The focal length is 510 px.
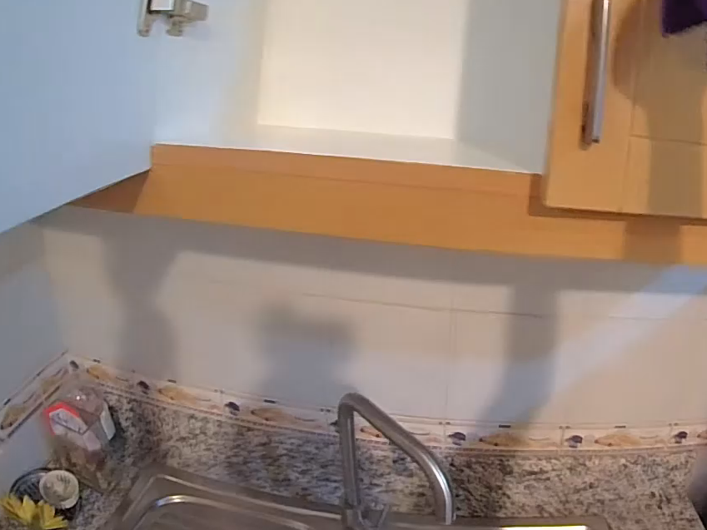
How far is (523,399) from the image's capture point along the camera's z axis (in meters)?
0.78

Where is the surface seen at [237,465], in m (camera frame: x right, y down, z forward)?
(-0.243, 0.378, 0.912)

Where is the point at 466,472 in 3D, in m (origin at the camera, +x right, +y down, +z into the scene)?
(0.177, 0.371, 0.838)

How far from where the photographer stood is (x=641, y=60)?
1.046 ft

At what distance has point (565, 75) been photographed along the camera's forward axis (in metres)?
0.34

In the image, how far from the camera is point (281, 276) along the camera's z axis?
2.585 ft

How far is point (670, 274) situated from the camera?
655 millimetres

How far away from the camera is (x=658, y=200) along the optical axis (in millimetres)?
347

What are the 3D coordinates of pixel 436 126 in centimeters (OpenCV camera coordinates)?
(10.7, -18.5, 65.9)

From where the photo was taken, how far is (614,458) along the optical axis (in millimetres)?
776

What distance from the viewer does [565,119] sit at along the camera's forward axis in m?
0.34

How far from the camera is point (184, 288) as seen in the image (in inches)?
32.58
